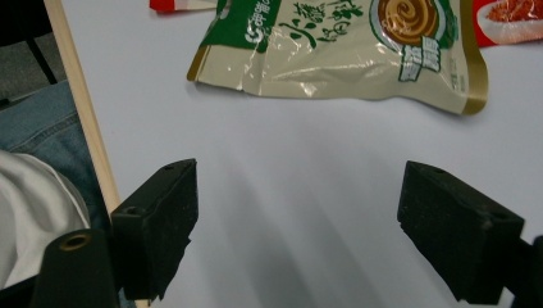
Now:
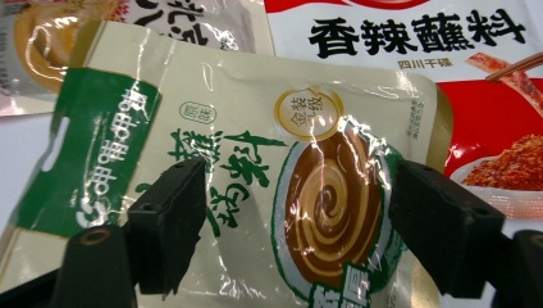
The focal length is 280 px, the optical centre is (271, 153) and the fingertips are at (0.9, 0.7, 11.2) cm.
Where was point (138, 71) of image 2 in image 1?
out of view
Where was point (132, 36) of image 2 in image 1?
out of view
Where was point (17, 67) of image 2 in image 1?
out of view
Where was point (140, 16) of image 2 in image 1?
out of view
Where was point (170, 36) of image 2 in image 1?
out of view
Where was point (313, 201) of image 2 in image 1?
[395, 8]
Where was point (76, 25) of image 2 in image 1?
out of view
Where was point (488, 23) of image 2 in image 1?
out of view
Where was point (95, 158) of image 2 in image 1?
[253, 9]
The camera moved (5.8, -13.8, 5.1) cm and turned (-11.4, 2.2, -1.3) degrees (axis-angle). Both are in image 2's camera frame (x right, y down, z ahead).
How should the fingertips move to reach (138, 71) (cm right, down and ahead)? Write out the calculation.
In image 1: out of view, so can't triangulate
Depth by eye ≈ 13.5 cm
Right of the camera = (x - centre x) * depth / focal length = (138 - 271) * 13.5 / 280 = -6.4 cm
Down from the camera = (y - centre y) * depth / focal length = (71 - 153) * 13.5 / 280 = -4.0 cm
Offset = (right, down, depth) - fingertips = (-6.4, -4.0, 13.5) - (0.9, 0.7, 11.2) = (-7.3, -4.7, 2.3) cm
If I closed now, would that point be between the fingertips? no
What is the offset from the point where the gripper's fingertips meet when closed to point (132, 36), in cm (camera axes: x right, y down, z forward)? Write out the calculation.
In image 1: out of view, so can't triangulate
Depth by eye ≈ 13.8 cm
Right of the camera = (x - centre x) * depth / focal length = (132 - 271) * 13.8 / 280 = -6.9 cm
Down from the camera = (y - centre y) * depth / focal length = (36 - 153) * 13.8 / 280 = -5.8 cm
Offset = (right, down, depth) - fingertips = (-6.9, -5.8, 13.8) - (0.9, 0.7, 11.2) = (-7.8, -6.5, 2.6) cm
If I closed now, would that point be between the fingertips? no
